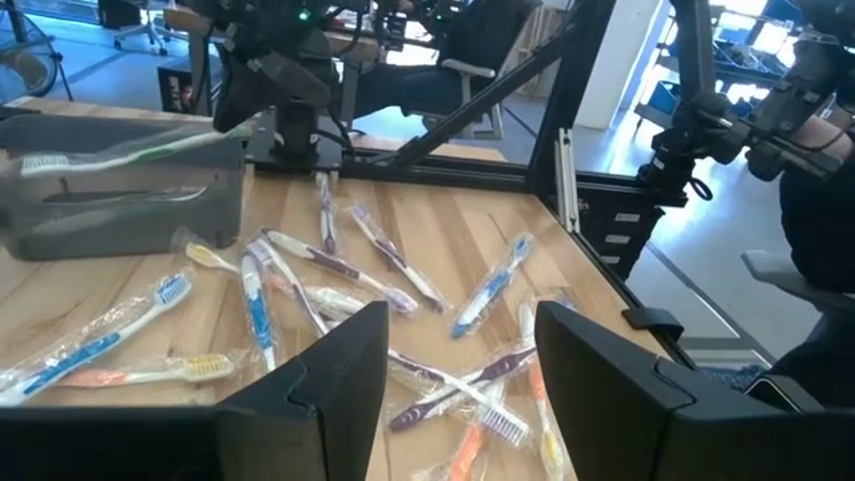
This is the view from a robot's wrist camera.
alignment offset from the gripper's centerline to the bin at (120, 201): left: 0.277 m, down: 0.035 m
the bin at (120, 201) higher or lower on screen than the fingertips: higher
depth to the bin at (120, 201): 0.367 m
